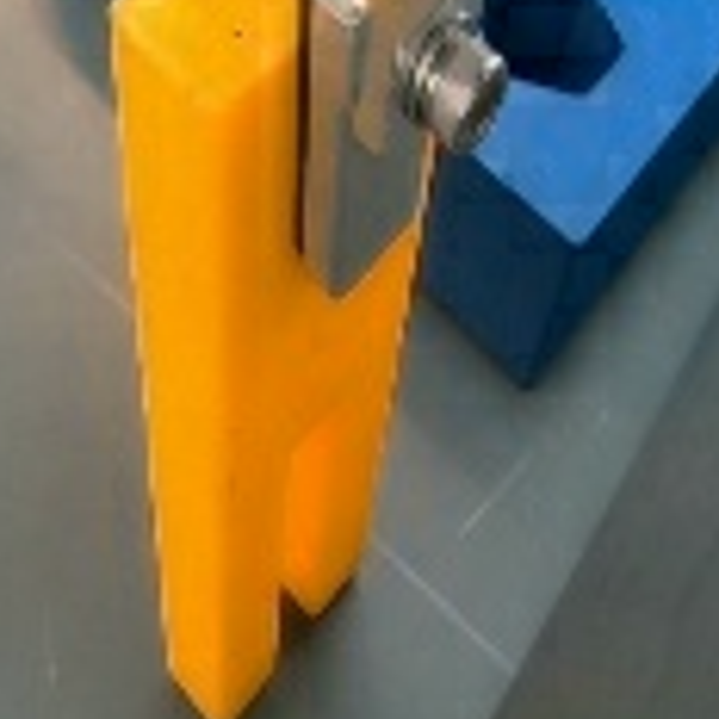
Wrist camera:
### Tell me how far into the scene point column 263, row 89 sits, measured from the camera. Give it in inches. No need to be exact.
5in.

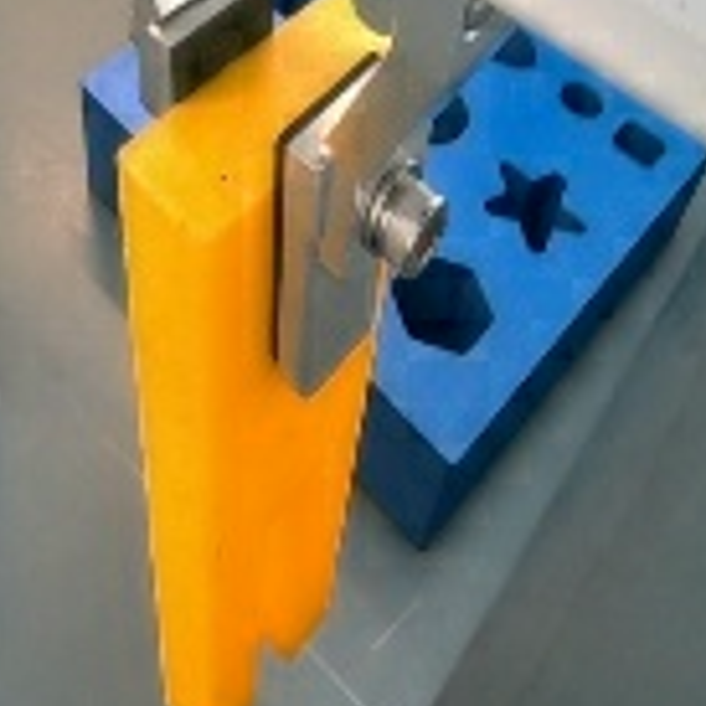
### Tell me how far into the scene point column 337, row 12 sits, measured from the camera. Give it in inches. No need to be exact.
6in.

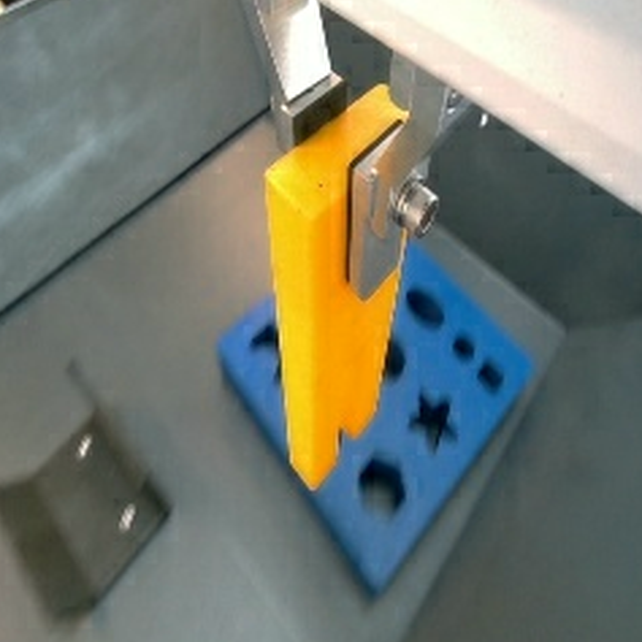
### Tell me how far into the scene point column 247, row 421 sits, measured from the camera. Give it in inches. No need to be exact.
17in.

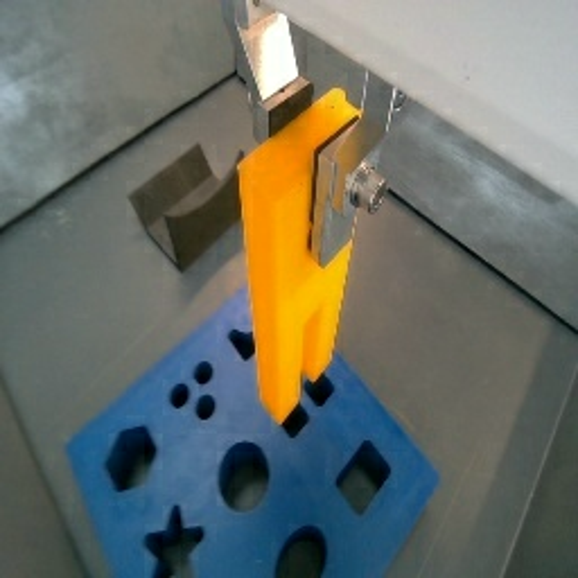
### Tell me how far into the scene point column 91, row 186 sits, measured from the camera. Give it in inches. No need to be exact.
21in.

